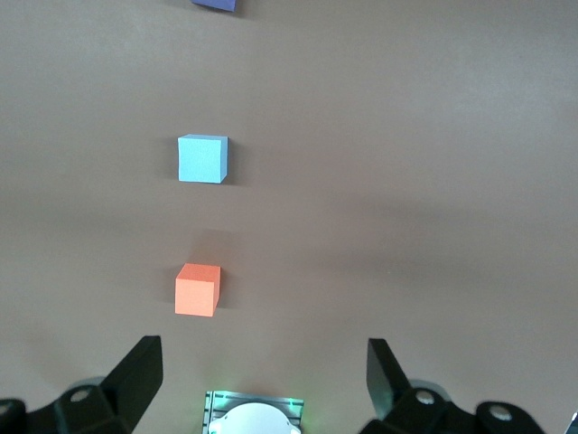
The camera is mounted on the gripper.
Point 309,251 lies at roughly 23.4 inches from the camera.
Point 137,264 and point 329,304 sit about 13.4 inches from each other.
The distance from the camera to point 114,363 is 25.6 inches.
